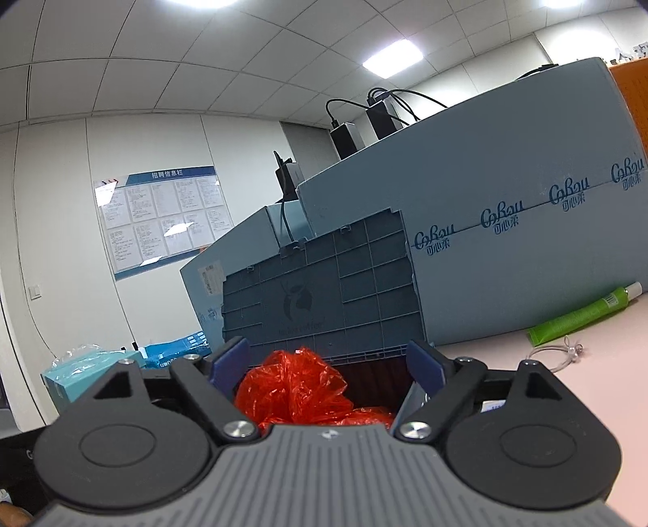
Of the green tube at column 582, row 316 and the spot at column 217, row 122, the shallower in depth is the green tube at column 582, row 316.
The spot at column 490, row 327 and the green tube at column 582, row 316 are 0.11m apart.
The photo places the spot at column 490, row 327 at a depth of 0.31m.
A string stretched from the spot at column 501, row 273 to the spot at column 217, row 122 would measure 2.98m.
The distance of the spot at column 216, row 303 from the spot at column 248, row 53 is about 2.17m.
